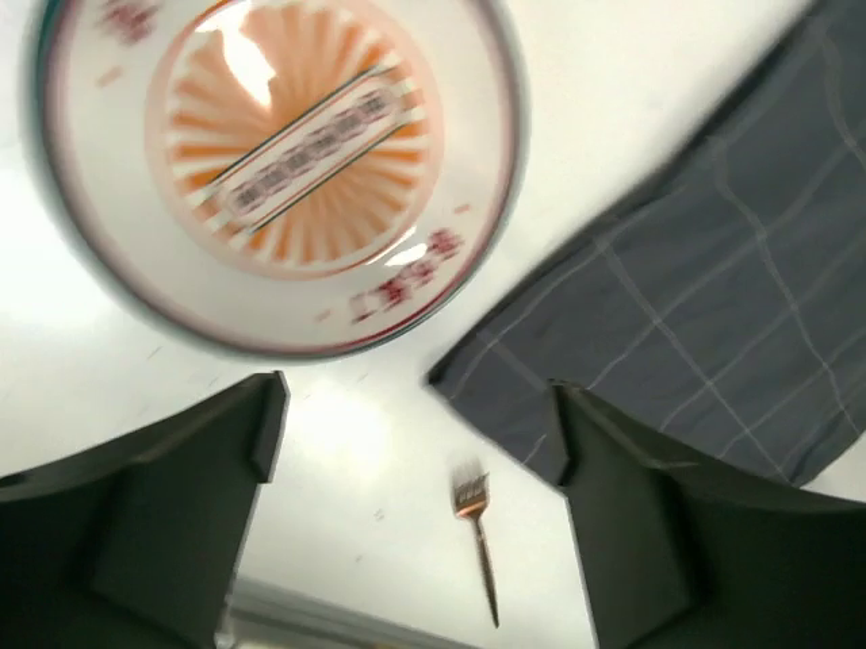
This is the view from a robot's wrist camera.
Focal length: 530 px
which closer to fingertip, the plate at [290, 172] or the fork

Given the plate and the fork, the closer one to the gripper is the plate.

